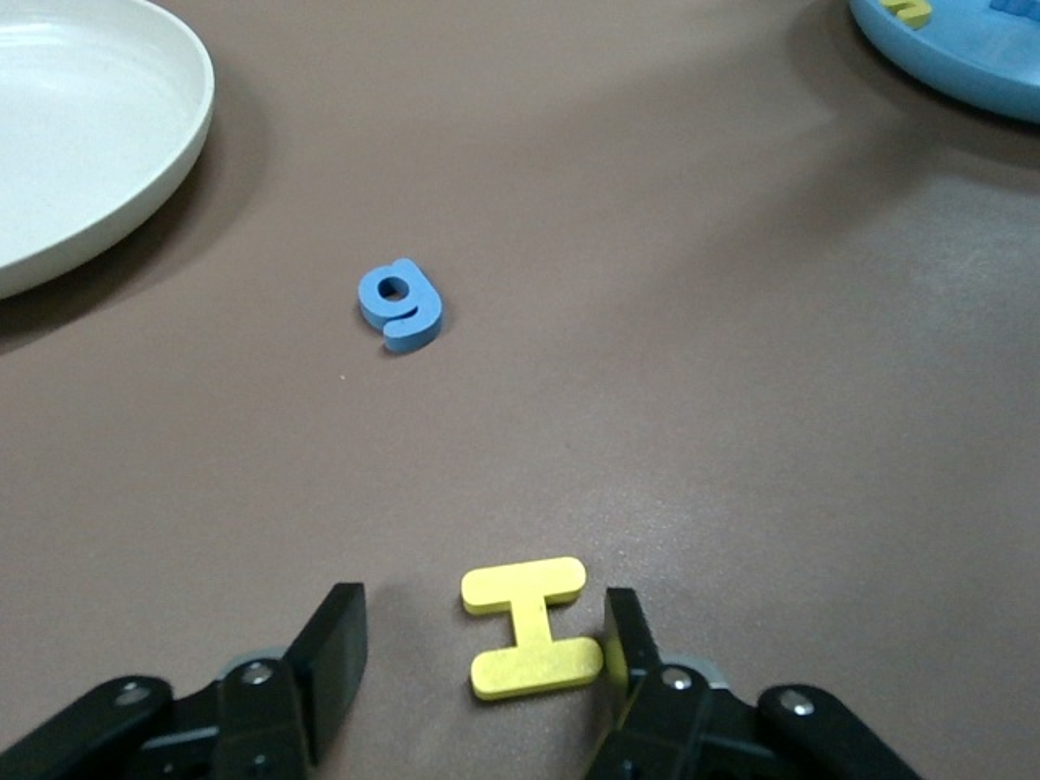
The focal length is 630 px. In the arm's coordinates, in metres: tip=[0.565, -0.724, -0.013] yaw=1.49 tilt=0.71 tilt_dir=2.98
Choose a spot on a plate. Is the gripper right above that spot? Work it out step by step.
Plate: pixel (106, 80)
Where the gripper would land: (485, 635)
Error right in the image ≈ -0.175 m
Error up in the image ≈ 0.236 m
Image right, in the arm's axes = (cos(yaw), sin(yaw)) = (cos(1.49), sin(1.49)) = (0.081, 0.997)
Image up, in the arm's axes = (-sin(yaw), cos(yaw)) = (-0.997, 0.081)
Move = error right × image right + error up × image up = -0.175 × (0.081, 0.997) + 0.236 × (-0.997, 0.081) = (-0.249, -0.155) m
New position = tip + move = (0.565, -0.724) + (-0.249, -0.155) = (0.316, -0.879) m
Distance to move = √((-0.249)² + (-0.155)²) = 0.293 m
Lined up (within 0.02 m)? 0.293 ≥ 0.02, so no
